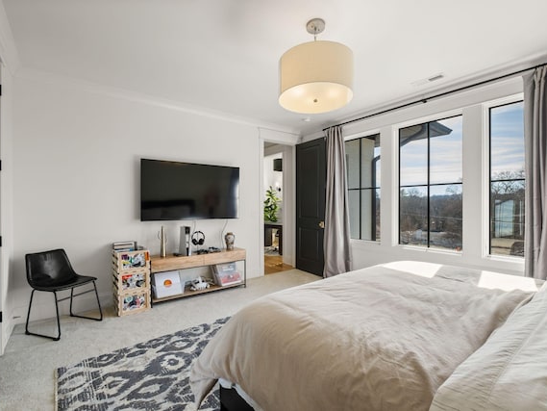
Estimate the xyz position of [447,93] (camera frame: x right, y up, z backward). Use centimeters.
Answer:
(195, 125, -318)

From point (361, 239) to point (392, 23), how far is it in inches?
114

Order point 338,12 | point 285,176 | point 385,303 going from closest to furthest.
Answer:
point 385,303, point 338,12, point 285,176

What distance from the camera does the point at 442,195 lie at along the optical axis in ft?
11.1

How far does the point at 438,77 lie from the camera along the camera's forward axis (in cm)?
294

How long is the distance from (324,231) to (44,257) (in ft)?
11.5

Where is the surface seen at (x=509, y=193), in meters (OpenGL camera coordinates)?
(2.40, 0.12, -2.89)

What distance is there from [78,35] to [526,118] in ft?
12.8

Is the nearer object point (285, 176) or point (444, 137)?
point (444, 137)

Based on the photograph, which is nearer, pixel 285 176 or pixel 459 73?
pixel 459 73

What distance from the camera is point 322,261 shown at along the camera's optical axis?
447 cm

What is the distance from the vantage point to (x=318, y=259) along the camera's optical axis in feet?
14.9

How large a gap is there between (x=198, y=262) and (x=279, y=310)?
2365 mm

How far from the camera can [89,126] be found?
10.1 feet

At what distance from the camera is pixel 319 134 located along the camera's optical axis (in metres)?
4.78

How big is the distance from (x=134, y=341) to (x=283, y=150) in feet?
13.3

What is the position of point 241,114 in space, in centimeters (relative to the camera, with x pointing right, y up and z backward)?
(-47, 133, -407)

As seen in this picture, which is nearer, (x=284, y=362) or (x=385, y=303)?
(x=284, y=362)

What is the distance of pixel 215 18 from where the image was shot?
2020 mm

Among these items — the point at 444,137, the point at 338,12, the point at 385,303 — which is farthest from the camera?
the point at 444,137

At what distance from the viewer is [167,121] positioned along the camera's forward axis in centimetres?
359

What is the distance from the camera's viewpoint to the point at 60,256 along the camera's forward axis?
111 inches

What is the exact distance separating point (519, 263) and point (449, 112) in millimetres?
1728
